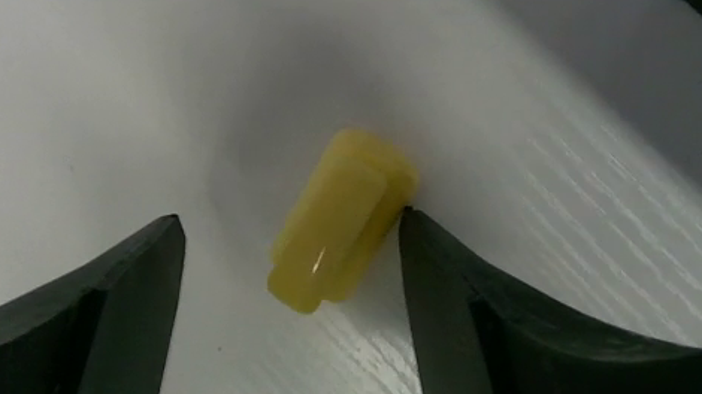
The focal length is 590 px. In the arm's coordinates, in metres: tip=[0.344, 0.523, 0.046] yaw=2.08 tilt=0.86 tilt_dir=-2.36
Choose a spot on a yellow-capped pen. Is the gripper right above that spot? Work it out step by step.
Yellow-capped pen: at (363, 181)
Going straight down, the gripper lands at: (291, 225)
Offset right in the picture ≈ 0.020 m
Offset up in the picture ≈ 0.013 m
Picture right, in the arm's axes = (cos(yaw), sin(yaw)) = (cos(2.08), sin(2.08)) = (-0.487, 0.873)
Picture up, in the arm's axes = (-sin(yaw), cos(yaw)) = (-0.873, -0.487)
Move = offset right × picture right + offset up × picture up = 0.020 × (-0.487, 0.873) + 0.013 × (-0.873, -0.487) = (-0.021, 0.011) m
Goal = tip + move = (0.344, 0.523) + (-0.021, 0.011) = (0.323, 0.534) m
Distance to move = √((-0.021)² + 0.011²) = 0.024 m
Lined up (within 0.02 m)? 0.024 ≥ 0.02, so no
